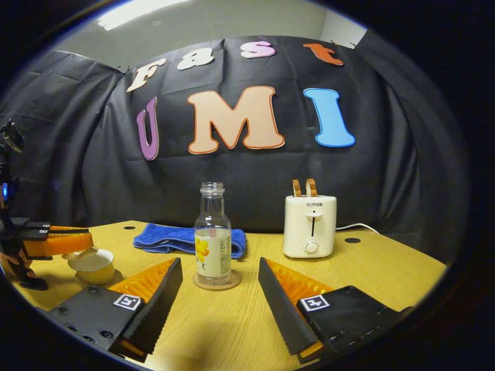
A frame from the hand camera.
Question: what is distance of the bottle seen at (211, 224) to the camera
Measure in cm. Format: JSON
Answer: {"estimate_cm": 24.1}

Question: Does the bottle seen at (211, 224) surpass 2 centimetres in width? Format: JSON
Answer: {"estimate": true}

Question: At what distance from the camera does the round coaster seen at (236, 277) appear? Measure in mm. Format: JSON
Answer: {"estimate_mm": 273}

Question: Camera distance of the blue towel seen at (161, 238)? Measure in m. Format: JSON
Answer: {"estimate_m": 0.398}

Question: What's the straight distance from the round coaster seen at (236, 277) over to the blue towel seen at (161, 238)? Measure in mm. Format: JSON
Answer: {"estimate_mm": 235}

